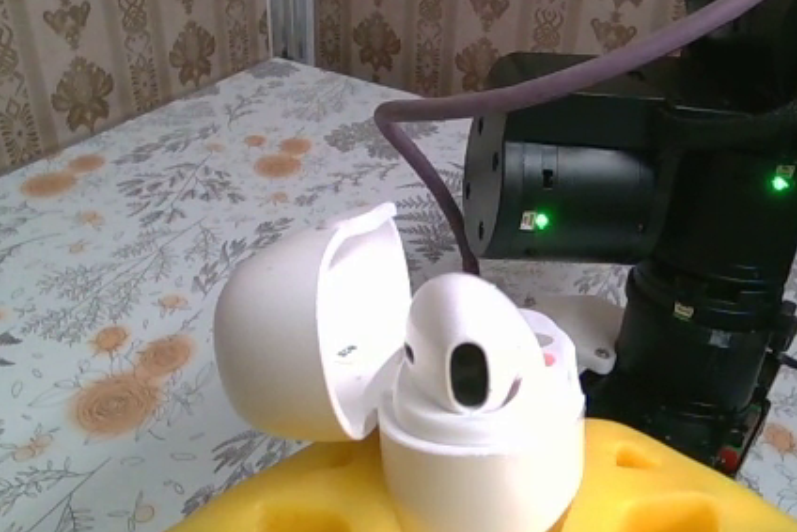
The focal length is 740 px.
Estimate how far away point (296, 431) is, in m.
0.069
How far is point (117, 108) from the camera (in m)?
0.729
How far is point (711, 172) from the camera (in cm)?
25.2
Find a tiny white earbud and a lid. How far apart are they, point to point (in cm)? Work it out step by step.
Tiny white earbud: pixel (472, 350), depth ≈ 6.7 cm
Lid: pixel (314, 311), depth ≈ 6.5 cm
Offset across the image ≈ 1.5 cm
Depth offset = 6.7 - 6.5 = 0.2 cm
Total distance = √(offset across the image² + depth offset²) = √(1.5² + 0.2²) = 1.5 cm
